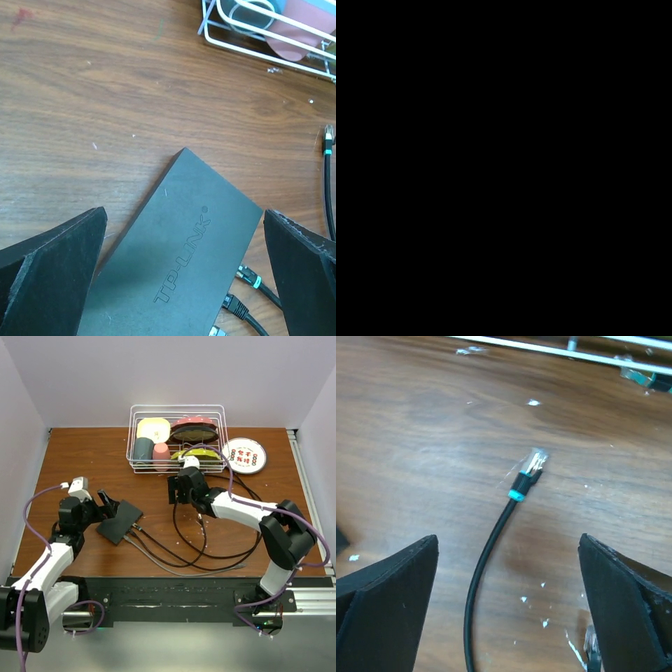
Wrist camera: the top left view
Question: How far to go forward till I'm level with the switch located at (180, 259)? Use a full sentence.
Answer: The fingertips would draw even with the switch located at (180, 259) after a forward move of 1.0 cm.

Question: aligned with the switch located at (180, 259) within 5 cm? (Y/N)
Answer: N

